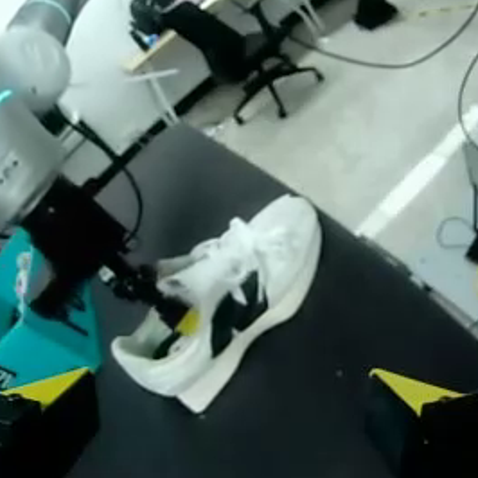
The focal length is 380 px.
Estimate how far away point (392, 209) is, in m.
1.39
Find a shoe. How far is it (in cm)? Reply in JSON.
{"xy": [245, 279], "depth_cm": 42.0}
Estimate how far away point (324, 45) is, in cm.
268.7
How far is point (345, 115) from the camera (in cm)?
195.2
